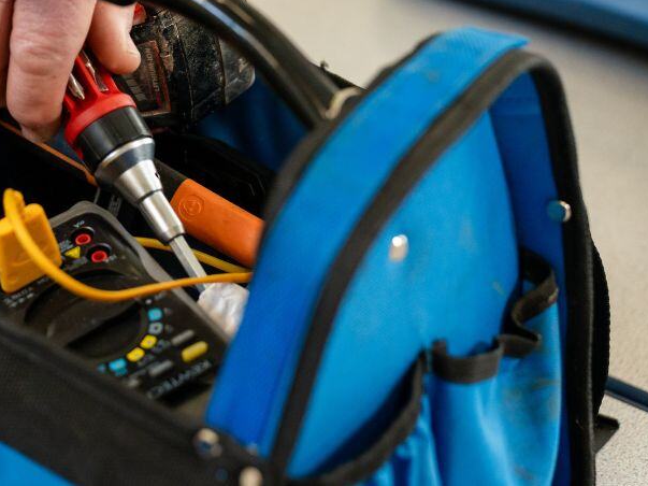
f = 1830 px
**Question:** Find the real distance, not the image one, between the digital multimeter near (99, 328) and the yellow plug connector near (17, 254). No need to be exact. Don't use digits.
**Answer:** Two inches

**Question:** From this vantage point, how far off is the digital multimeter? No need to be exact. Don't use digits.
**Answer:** Thirty-four inches

